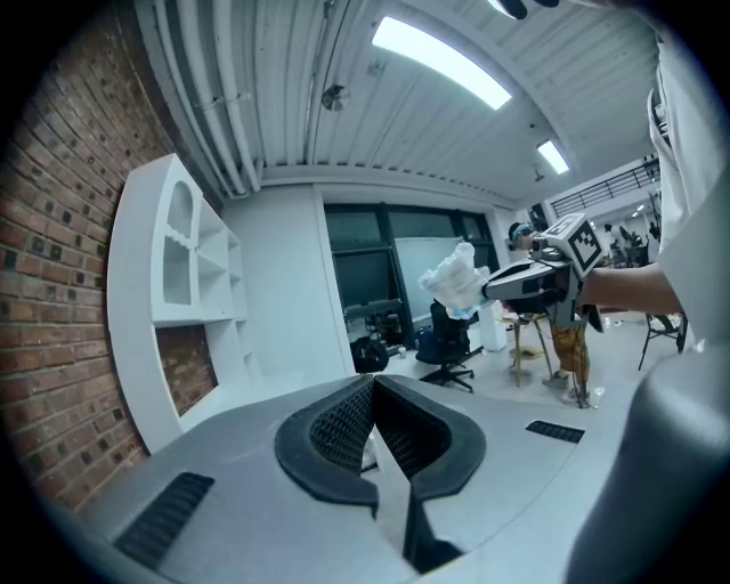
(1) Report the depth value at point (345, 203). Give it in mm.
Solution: 2289 mm
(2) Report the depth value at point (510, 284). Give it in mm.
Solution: 202 mm
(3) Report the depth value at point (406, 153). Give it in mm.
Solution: 1833 mm
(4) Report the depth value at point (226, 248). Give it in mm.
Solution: 964 mm
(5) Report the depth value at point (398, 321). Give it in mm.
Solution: 2423 mm
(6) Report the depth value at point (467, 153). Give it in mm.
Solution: 1850 mm
